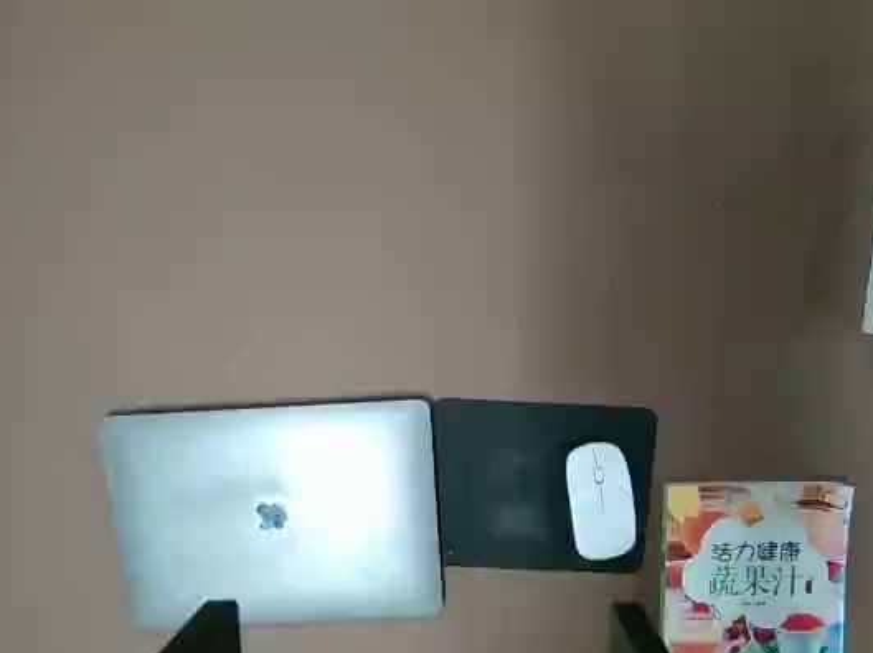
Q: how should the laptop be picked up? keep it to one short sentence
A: grip it gently by its edges and keep it level so it doesn't get dropped or scratched.
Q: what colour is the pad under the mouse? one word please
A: black
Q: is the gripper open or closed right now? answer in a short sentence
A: the gripper is open, with its two fingers spread well apart.
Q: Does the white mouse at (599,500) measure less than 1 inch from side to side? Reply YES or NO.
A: NO.
